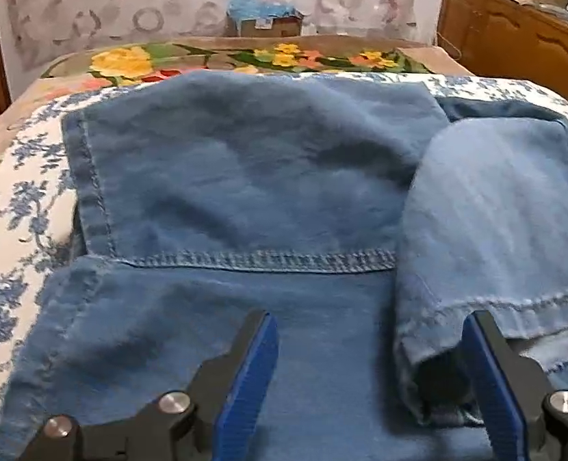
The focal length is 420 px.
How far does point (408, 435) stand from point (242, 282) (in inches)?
3.93

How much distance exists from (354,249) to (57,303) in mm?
143

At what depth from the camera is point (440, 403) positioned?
0.433 feet

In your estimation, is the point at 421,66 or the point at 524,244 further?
the point at 421,66

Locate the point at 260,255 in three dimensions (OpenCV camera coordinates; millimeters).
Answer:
(-12, 12, 205)

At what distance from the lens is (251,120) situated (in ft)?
0.754

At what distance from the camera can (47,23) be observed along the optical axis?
66.80 inches

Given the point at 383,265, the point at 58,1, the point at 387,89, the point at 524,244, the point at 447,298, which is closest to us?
the point at 447,298

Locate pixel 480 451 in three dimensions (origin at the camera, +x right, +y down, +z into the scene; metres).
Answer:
(0.065, 0.080, 0.123)

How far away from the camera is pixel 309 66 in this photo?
1219 mm

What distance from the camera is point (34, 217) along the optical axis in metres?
0.275

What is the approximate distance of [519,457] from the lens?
6.0 cm

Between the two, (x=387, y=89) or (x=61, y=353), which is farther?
(x=387, y=89)

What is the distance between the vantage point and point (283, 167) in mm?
229

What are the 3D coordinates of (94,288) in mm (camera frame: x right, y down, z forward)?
(-81, 25, 166)

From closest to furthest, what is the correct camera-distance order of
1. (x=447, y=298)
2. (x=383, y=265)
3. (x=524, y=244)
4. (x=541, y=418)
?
(x=541, y=418) → (x=447, y=298) → (x=524, y=244) → (x=383, y=265)

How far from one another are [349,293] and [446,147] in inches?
3.34

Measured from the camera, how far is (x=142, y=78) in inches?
44.35

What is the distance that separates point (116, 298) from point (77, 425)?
0.097 meters

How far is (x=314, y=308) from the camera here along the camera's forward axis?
184 millimetres

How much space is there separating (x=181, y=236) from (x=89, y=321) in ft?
0.233

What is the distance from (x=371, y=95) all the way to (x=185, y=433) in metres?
0.226

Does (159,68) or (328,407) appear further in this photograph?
(159,68)
